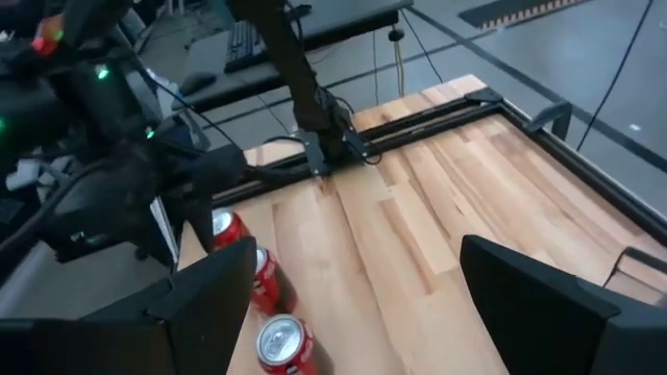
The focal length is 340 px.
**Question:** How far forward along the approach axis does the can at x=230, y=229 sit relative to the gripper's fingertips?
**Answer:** 361 mm.

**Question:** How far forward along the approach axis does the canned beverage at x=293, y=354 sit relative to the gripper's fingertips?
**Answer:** 170 mm.

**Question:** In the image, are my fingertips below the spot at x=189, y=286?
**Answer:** No.

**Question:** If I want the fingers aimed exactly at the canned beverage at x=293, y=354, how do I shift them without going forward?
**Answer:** Left 49 mm; down 226 mm.

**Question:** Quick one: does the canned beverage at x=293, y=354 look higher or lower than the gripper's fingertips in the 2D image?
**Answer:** Lower.

